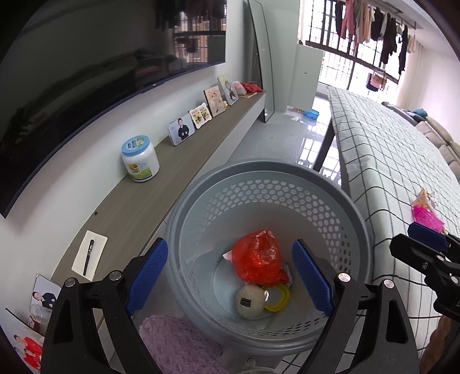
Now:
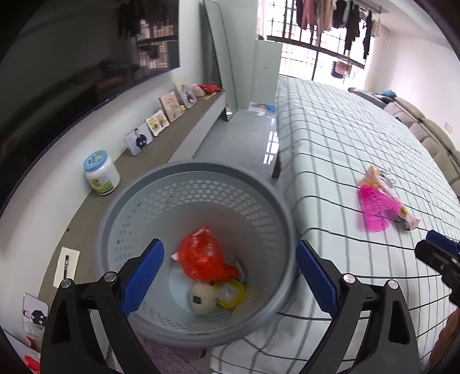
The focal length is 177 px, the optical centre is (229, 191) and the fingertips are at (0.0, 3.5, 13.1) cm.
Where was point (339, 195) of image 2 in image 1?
[401, 212]
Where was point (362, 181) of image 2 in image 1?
[415, 201]
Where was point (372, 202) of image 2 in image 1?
[424, 221]
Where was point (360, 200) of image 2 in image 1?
[414, 217]
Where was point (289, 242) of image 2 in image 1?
[367, 251]
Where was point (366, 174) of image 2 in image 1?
[418, 195]
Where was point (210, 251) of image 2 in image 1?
[272, 254]
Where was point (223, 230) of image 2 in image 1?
[281, 233]
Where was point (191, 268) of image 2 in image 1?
[246, 270]
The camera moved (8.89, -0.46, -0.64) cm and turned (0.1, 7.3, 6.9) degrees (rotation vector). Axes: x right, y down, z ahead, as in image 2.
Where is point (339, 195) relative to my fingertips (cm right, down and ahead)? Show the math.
In image 1: (401, 212)
Lens distortion: too large to triangulate
Estimated depth ≈ 20.9 cm
Right of the camera ≈ 15.2 cm
Down from the camera ≈ 0.5 cm
Offset = (right, down, depth) - fingertips = (15.2, 0.5, 20.9) - (0.0, 3.5, 13.1) = (15.2, -3.0, 7.8) cm
Is that point where the fingertips would close? no
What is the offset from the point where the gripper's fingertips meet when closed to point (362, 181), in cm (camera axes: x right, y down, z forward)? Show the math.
In image 1: (415, 201)
Lens distortion: too large to triangulate
Estimated depth ≈ 21.5 cm
Right of the camera ≈ 20.4 cm
Down from the camera ≈ -1.6 cm
Offset = (right, down, depth) - fingertips = (20.4, -1.6, 21.5) - (0.0, 3.5, 13.1) = (20.4, -5.1, 8.4) cm
Is that point where the fingertips would close? no
